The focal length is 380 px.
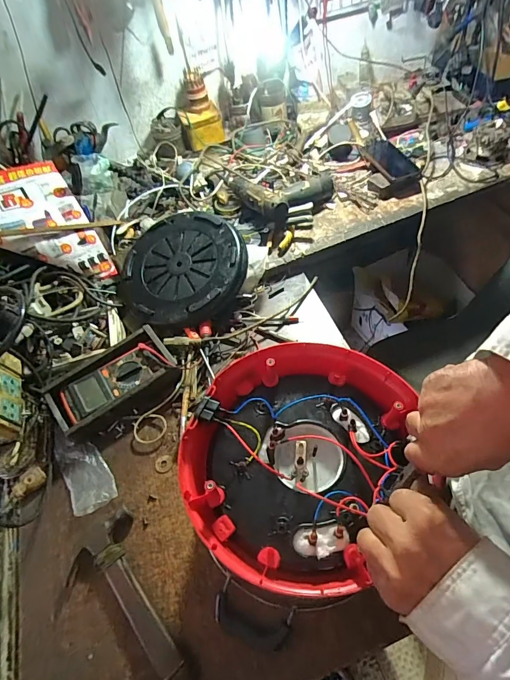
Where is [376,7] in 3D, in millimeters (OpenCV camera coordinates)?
(318, -844, 1019)

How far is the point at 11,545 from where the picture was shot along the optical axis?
0.557 meters

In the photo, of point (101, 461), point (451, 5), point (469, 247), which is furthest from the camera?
point (469, 247)

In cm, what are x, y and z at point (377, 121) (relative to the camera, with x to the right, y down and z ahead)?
(31.4, -54.4, 97.7)

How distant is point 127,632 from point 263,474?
28.7 cm

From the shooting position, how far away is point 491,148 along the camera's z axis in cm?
84.4

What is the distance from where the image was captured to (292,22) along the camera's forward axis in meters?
1.011

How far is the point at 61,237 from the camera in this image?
0.770 metres

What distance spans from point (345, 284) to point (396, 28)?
0.753m

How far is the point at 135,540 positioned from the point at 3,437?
235 millimetres

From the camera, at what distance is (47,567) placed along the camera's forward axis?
1.707ft

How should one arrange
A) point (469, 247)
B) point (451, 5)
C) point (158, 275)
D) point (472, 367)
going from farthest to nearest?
point (469, 247) > point (451, 5) > point (158, 275) > point (472, 367)

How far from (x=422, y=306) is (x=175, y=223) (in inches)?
34.76

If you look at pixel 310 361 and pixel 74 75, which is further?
pixel 74 75

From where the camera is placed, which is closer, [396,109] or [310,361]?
[310,361]

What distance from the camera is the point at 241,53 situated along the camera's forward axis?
3.477ft

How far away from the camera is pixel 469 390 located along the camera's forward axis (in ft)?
0.894

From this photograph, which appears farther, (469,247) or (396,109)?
(469,247)

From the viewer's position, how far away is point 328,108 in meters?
1.010

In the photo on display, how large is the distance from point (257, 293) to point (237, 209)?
0.742ft

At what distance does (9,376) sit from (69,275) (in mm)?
257

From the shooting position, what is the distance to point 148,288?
2.475ft

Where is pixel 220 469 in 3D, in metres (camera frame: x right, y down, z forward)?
(-0.035, 0.141, 0.400)
